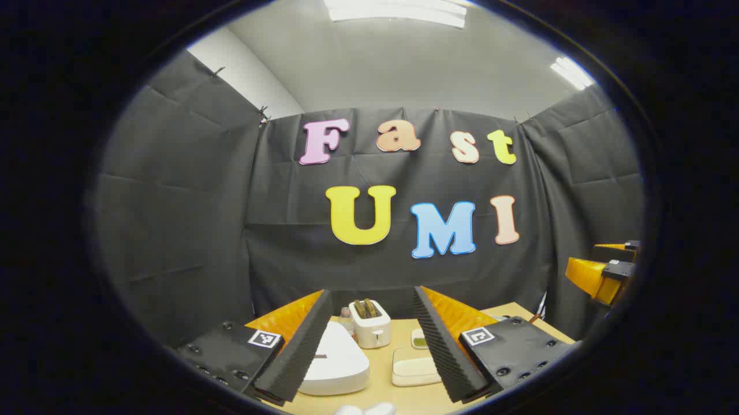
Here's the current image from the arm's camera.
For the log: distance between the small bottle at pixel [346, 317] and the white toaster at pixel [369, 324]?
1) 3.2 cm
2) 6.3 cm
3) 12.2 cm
3) 12.2 cm
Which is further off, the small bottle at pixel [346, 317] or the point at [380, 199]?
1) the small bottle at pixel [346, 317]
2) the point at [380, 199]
2) the point at [380, 199]
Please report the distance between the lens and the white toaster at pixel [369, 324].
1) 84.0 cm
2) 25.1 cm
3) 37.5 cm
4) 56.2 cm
4) 56.2 cm
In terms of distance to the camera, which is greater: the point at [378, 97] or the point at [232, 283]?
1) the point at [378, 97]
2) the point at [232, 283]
1) the point at [378, 97]
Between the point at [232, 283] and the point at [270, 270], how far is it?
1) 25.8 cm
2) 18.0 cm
1) 25.8 cm
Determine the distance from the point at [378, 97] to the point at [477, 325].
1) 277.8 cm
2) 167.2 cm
1) 277.8 cm
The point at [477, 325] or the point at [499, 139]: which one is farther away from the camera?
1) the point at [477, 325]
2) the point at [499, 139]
2) the point at [499, 139]
